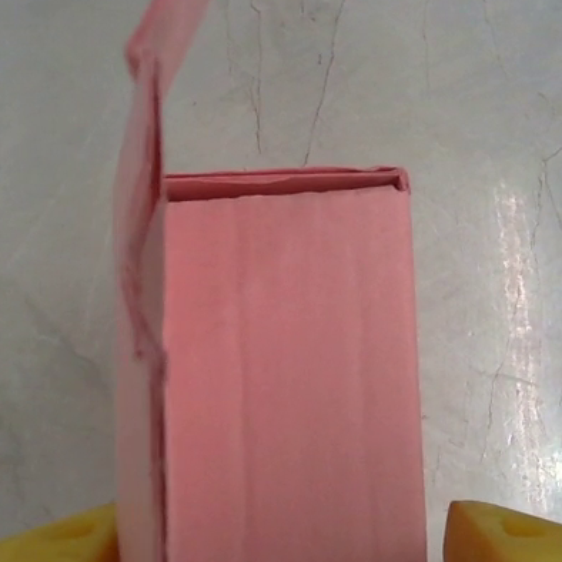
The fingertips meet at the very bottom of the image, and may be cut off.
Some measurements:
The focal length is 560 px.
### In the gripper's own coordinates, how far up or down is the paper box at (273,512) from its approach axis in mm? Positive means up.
+19

